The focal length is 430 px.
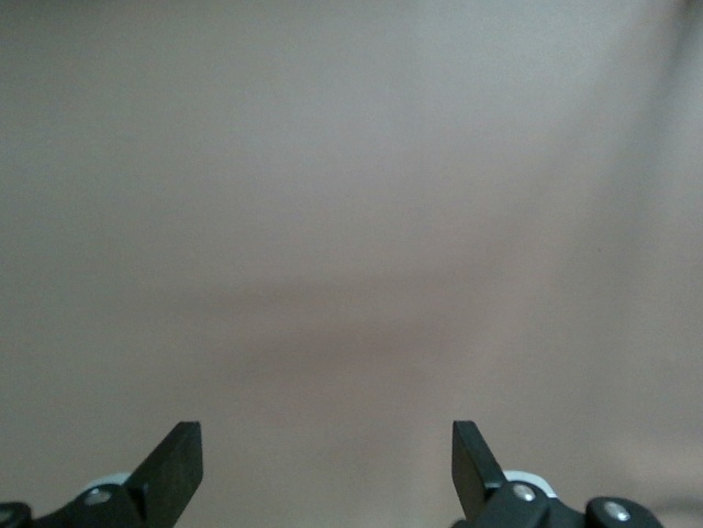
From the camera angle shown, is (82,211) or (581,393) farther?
(581,393)

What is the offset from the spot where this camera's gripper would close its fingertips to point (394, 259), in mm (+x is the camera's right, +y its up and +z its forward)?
(68, 76, 448)

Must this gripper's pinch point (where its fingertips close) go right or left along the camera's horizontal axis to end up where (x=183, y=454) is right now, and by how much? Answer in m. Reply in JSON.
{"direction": "left", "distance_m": 0.045}

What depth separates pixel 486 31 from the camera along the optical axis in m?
0.56

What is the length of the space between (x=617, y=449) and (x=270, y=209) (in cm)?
67.7

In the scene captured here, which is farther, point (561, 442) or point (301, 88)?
point (561, 442)

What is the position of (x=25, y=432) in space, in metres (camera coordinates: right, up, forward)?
(-0.485, -0.242, 0.623)

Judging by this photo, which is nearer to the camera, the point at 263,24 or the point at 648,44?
the point at 263,24

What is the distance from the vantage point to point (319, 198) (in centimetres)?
58.9

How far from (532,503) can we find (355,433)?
1.956 ft

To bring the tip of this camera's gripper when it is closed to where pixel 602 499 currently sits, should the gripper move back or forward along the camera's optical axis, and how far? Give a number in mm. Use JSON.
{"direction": "back", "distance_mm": 65}

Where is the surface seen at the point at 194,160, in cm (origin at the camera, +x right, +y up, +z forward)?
(-21.4, 14.6, 56.9)

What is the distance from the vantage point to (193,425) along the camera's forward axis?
146mm

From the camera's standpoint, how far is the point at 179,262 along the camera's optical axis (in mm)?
592

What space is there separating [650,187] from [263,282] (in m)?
0.58

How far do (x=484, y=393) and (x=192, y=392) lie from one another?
44.4cm

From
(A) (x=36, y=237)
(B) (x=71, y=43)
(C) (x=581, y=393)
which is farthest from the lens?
(C) (x=581, y=393)

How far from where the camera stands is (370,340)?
63.2 cm

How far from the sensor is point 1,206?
0.56 metres

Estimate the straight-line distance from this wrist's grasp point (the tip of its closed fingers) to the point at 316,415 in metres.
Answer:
0.51

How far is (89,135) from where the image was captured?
0.55 m

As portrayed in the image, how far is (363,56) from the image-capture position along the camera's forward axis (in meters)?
0.56

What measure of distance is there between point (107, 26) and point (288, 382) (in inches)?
20.84

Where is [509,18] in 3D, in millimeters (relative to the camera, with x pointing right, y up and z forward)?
(205, 333, 561)

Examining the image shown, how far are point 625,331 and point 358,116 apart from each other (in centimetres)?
52.2

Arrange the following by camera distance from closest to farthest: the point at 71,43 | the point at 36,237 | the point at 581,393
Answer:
the point at 71,43
the point at 36,237
the point at 581,393

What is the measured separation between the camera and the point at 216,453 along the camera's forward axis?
64.9 cm
